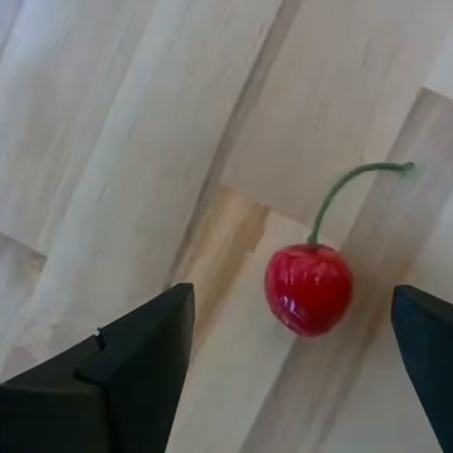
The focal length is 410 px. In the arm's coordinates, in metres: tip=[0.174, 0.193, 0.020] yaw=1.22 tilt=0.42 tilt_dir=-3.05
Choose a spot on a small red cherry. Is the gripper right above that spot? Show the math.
Small red cherry: at (307, 288)
Where the gripper would land: (299, 296)
Offset right in the picture ≈ 0.002 m
Offset up in the picture ≈ 0.003 m
Picture right, in the arm's axes = (cos(yaw), sin(yaw)) = (cos(1.22), sin(1.22)) = (0.344, 0.939)
Picture up, in the arm's axes = (-sin(yaw), cos(yaw)) = (-0.939, 0.344)
Move = offset right × picture right + offset up × picture up = 0.002 × (0.344, 0.939) + 0.003 × (-0.939, 0.344) = (-0.002, 0.003) m
New position = tip + move = (0.174, 0.193) + (-0.002, 0.003) = (0.172, 0.196) m
Length of the move = √((-0.002)² + 0.003²) = 0.004 m
Lined up (within 0.02 m)? 0.004 < 0.02, so yes
